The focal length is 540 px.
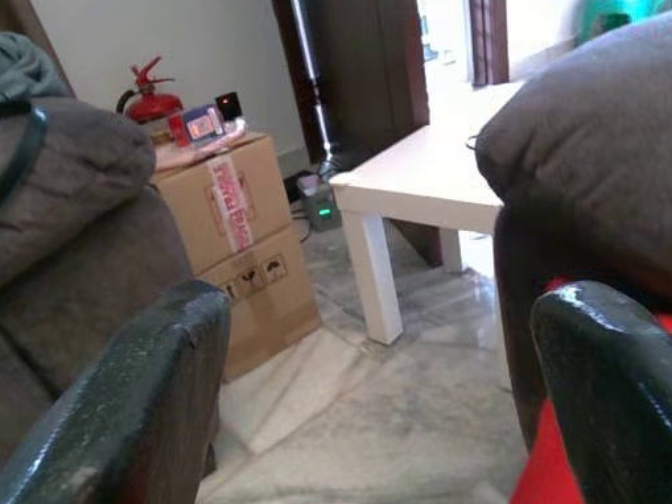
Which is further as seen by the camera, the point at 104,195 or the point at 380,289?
the point at 380,289

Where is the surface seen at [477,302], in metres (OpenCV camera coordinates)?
(0.298, 0.109, 1.116)

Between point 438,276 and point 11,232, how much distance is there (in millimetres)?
886

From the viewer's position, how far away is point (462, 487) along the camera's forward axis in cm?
76.4

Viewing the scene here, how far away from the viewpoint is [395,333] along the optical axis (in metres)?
1.058

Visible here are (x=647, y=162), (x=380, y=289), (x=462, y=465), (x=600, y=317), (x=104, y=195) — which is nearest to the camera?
(x=600, y=317)

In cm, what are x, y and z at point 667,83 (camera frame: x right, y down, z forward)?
(20.7, -10.5, 33.1)

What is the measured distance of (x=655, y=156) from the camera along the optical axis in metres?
0.310

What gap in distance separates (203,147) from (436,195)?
410 millimetres

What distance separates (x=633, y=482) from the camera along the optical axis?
0.067m

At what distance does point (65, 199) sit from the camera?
0.582 meters

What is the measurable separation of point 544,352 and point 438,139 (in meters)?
0.939

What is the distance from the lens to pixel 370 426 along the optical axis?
35.22 inches

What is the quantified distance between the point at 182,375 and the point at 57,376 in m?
0.685

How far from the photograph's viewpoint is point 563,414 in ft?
0.291

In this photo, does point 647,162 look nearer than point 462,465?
Yes

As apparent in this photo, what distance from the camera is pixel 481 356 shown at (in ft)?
3.208

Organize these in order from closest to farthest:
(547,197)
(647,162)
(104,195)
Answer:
1. (647,162)
2. (547,197)
3. (104,195)

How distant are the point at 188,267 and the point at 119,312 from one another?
108 mm

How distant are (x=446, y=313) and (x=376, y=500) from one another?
1.457 ft

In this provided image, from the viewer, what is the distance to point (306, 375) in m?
1.035

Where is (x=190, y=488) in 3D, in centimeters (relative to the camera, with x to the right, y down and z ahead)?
(-2.2, 3.5, 7.8)

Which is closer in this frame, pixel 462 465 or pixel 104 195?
pixel 104 195
